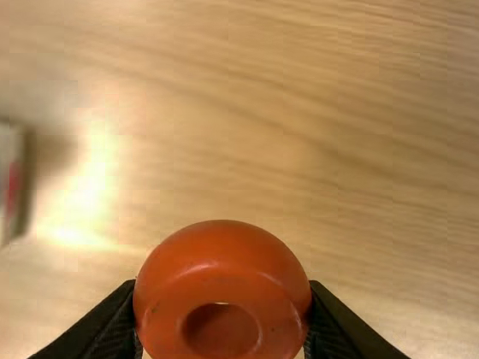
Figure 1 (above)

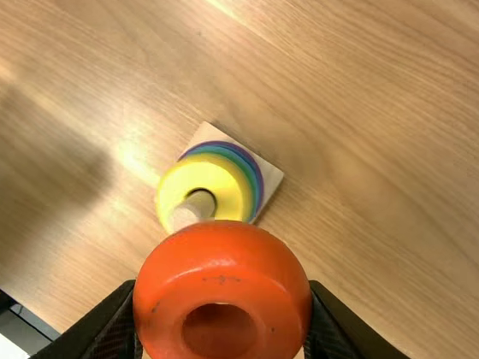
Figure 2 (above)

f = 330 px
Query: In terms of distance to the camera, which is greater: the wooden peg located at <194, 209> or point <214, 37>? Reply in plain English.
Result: I think point <214, 37>.
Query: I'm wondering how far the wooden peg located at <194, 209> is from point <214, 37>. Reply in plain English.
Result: 21 cm
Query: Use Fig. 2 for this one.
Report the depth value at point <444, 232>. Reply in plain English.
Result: I'd say 31 cm.
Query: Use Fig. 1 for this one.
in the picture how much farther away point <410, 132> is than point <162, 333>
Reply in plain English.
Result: Approximately 14 cm.
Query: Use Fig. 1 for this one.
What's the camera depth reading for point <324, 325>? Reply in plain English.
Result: Close to 7 cm.
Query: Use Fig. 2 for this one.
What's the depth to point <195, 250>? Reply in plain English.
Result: It's 7 cm away.
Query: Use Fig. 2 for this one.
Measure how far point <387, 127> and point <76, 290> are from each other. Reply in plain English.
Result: About 33 cm, straight-line.
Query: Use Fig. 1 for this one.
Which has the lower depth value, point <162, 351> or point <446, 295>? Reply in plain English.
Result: Should be point <162, 351>.
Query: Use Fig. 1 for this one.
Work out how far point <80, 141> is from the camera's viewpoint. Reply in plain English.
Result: Approximately 22 cm.
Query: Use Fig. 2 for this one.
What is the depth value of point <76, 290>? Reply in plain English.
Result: Roughly 31 cm.
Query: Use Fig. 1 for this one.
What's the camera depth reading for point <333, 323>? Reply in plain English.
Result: Roughly 7 cm.
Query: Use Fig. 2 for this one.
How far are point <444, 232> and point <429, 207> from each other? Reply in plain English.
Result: Best guess: 3 cm.
